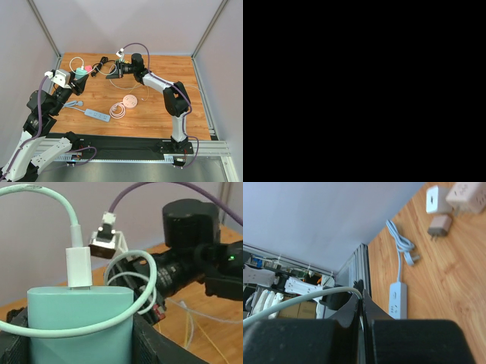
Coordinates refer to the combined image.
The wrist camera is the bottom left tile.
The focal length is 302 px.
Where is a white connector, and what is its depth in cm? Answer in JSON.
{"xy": [78, 263], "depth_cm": 12.0}
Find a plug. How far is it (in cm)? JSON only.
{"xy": [78, 345], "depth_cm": 11.0}
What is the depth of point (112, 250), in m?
0.43
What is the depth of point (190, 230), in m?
0.38
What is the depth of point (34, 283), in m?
0.83
